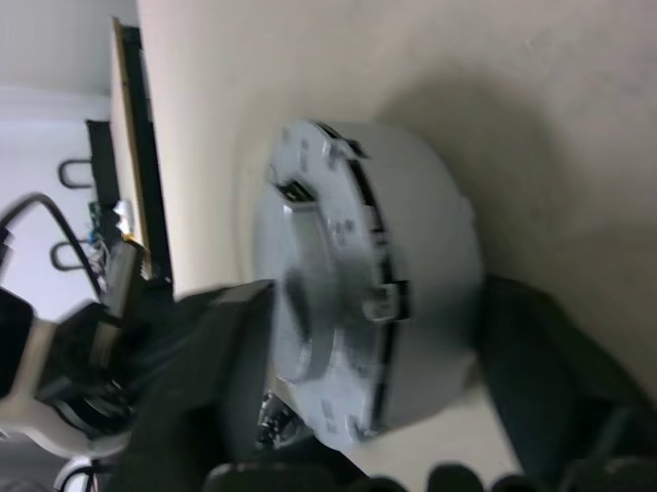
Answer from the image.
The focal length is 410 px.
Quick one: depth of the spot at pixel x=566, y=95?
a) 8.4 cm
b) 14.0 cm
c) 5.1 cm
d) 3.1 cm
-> a
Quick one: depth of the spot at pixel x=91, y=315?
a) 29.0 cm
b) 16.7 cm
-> b
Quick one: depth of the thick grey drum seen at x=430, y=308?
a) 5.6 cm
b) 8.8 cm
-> b
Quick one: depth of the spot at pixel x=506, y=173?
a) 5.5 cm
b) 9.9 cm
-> b
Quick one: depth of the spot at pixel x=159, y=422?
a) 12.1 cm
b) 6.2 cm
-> b
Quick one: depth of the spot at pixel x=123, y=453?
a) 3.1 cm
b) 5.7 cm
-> b
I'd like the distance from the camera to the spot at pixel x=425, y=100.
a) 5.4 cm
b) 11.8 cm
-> b
